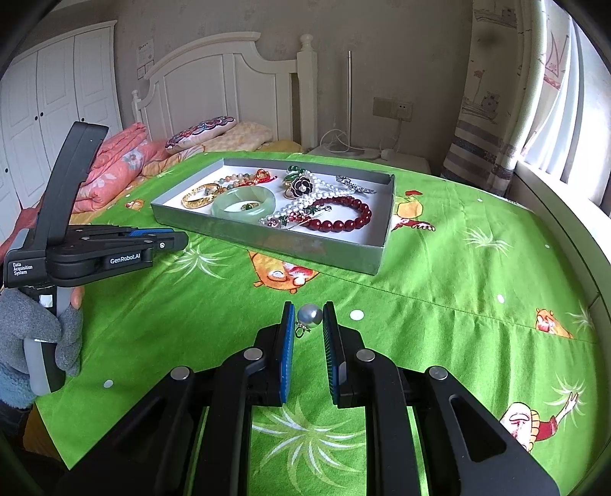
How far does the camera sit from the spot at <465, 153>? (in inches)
~22.6 inches.
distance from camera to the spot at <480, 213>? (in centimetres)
~28.3 centimetres.
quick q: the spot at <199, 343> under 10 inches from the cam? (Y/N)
Y.
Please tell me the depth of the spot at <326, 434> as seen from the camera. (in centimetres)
~10.3 centimetres.
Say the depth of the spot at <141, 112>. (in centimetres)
~129.8 centimetres.
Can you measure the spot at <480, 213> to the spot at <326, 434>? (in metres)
~0.351 metres.
